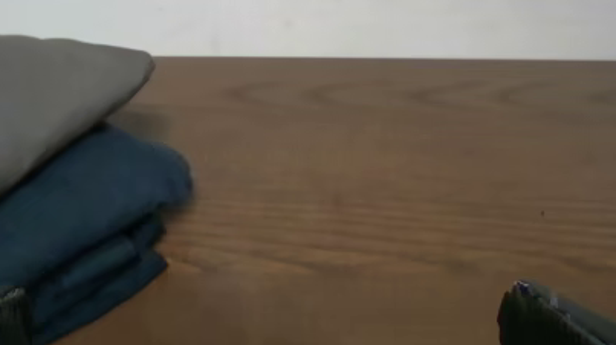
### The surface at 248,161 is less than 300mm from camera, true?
nope

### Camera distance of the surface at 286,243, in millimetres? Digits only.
347

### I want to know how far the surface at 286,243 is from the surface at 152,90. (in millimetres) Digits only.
270

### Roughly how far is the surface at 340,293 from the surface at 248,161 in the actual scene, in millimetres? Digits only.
156

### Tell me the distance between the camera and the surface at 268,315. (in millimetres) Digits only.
299

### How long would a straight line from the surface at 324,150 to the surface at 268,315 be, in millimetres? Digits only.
184

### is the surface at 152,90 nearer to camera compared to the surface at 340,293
nope

